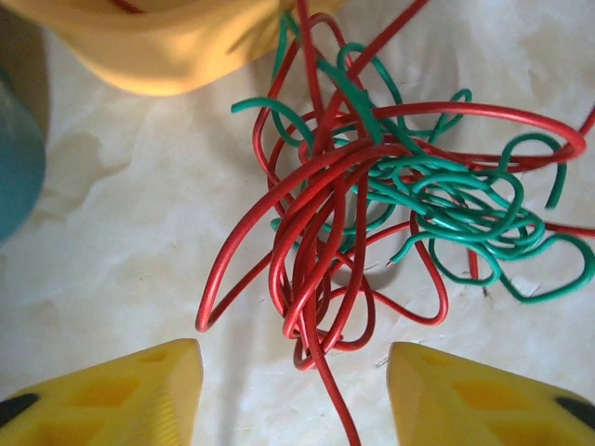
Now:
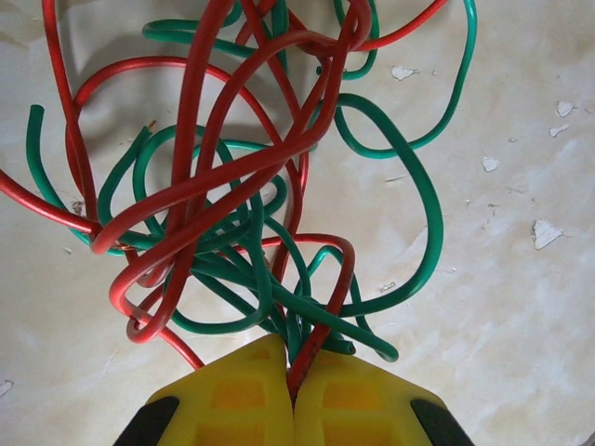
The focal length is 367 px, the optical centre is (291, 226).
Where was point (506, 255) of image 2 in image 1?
[489, 316]
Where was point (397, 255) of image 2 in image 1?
[385, 332]
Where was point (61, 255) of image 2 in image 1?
hidden
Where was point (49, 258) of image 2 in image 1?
hidden
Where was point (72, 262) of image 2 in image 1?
hidden
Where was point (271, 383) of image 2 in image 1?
on the gripper
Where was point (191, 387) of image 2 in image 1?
on the gripper
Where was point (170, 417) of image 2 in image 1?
on the gripper
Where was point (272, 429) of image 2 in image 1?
on the gripper
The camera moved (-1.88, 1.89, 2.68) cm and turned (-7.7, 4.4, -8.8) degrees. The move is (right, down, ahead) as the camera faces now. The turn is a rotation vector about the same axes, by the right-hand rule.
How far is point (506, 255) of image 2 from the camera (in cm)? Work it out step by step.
Match in image 1: (489, 316)
Lens distortion: small
With the camera's turn undone = (489, 316) rotated by (7.7, -4.4, 8.8) degrees = (438, 288)
Disparity in x = 438 - 506 = -68 px
Pixels from centre = 438 - 291 = 147 px
Depth = (focal length * move right - pixels from centre * move ahead) / disparity = (367 * (-1.88) - 147 * 2.68) / (-68) = (-689.96 - 393.96) / (-68) = -1083.92 / (-68) = 15.9 cm
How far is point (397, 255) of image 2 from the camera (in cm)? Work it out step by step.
Match in image 1: (385, 332)
Lens distortion: small
With the camera's turn undone = (385, 332) rotated by (7.7, -4.4, 8.8) degrees = (340, 290)
Disparity in x = 340 - 397 = -57 px
Pixels from centre = 340 - 291 = 49 px
Depth = (focal length * move right - pixels from centre * move ahead) / disparity = (367 * (-1.88) - 49 * 2.68) / (-57) = (-689.96 - 131.32) / (-57) = -821.28 / (-57) = 14.4 cm
